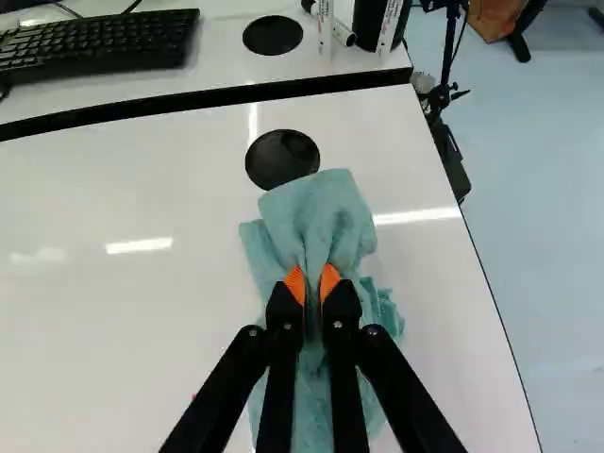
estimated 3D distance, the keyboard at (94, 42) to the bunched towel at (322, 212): 423 millimeters
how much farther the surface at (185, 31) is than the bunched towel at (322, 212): 151 millimeters
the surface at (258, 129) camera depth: 288 millimeters
